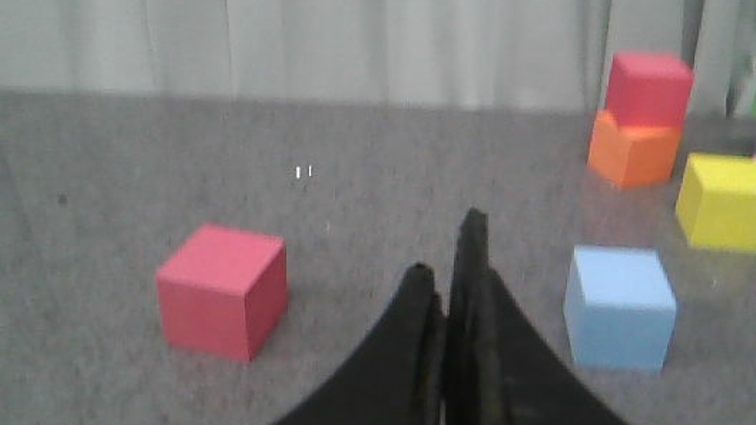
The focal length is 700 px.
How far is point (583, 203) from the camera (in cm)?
67.0
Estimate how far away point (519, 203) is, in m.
0.663
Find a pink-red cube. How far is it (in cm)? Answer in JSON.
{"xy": [221, 285], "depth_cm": 44.0}
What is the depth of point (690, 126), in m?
0.842
